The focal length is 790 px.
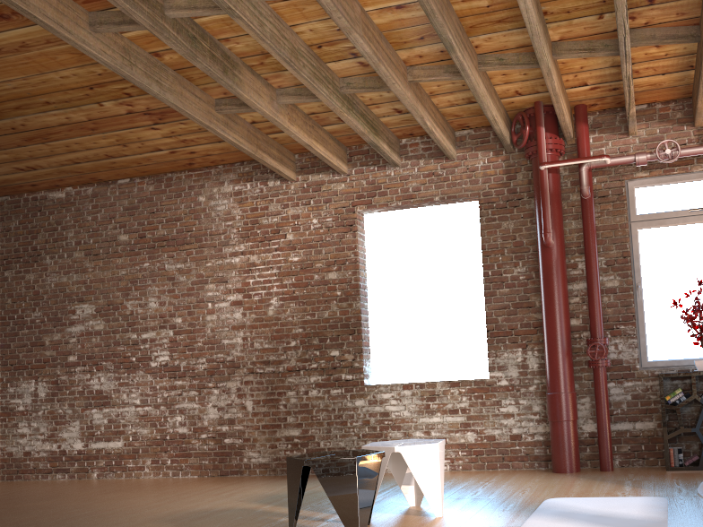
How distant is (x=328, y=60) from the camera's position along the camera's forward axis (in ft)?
21.0

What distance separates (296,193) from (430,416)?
276cm

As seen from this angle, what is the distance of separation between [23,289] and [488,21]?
657 centimetres

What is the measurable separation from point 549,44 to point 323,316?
3671 millimetres

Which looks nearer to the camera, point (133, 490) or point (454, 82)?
point (454, 82)

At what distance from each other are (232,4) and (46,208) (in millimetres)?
5527

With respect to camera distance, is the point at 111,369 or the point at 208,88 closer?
the point at 208,88

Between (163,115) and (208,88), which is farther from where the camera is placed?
(163,115)

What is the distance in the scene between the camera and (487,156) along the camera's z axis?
782cm

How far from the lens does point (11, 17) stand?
5745 mm

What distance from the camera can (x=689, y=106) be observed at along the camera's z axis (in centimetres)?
717

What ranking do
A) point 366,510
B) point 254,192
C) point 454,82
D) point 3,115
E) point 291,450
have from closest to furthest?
point 366,510, point 454,82, point 3,115, point 291,450, point 254,192

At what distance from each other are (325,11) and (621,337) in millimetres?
3924

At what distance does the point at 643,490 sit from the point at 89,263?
6.61 meters

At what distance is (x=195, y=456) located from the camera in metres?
8.61

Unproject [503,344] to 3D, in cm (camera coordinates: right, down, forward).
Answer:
(147, 79, 754)

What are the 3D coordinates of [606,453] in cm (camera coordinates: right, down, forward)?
(228, 170, 682)

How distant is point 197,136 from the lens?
8.04 metres

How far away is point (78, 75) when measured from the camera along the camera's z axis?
6.66 m

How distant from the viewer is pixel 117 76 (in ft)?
21.9

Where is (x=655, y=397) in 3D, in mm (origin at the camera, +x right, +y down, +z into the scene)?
(2771, 1220, 6955)

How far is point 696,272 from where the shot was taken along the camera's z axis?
7047mm

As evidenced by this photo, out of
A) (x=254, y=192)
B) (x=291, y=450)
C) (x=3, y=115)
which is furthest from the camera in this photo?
(x=254, y=192)
